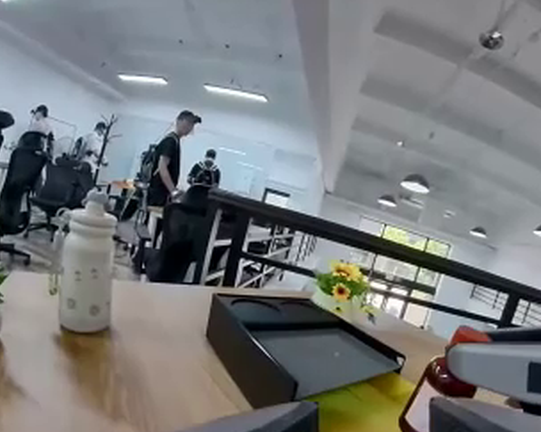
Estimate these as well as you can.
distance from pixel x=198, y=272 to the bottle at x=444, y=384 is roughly 121 centimeters
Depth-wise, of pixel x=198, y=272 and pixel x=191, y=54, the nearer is pixel x=198, y=272.
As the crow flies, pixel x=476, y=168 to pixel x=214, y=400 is 572 centimeters.
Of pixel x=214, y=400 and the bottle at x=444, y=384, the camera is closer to the bottle at x=444, y=384.
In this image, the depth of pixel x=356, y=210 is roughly 603 centimeters.
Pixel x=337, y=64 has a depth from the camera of 217 centimeters.
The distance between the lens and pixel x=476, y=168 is 424 centimeters.
